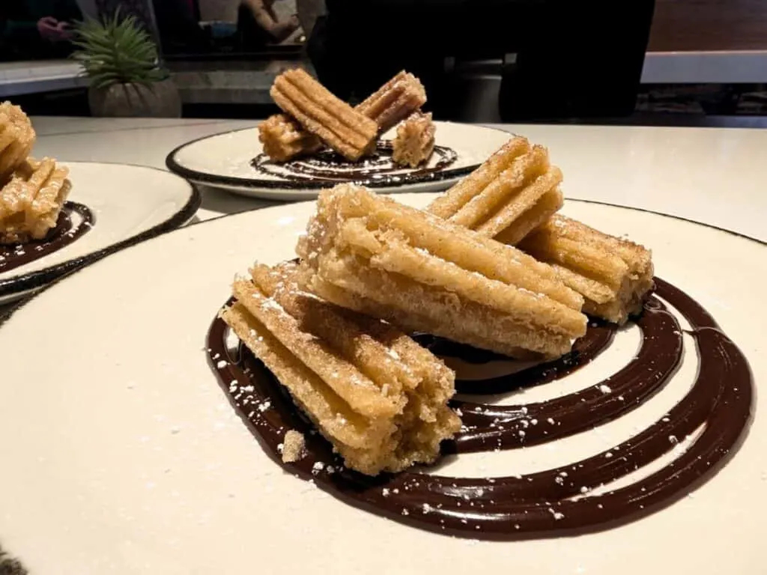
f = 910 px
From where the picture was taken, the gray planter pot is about 97.7cm away.
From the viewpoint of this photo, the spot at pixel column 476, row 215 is 45.8cm away.
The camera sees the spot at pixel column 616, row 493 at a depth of 36.9cm.
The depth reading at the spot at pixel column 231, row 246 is 53.6cm.
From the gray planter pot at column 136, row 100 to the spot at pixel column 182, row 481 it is 68.5cm.
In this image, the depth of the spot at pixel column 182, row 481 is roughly 37.9cm.
